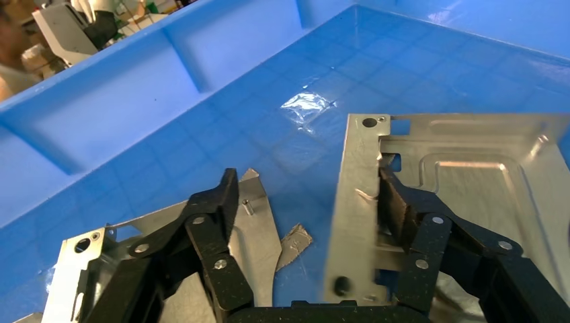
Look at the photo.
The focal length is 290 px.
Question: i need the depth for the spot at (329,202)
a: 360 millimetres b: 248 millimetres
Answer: b: 248 millimetres

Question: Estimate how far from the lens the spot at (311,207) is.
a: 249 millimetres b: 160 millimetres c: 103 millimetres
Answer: a: 249 millimetres

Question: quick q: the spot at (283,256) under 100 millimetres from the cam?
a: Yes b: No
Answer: b: No

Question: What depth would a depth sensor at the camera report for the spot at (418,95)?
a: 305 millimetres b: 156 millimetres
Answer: a: 305 millimetres

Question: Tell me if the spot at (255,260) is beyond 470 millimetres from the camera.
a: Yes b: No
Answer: b: No

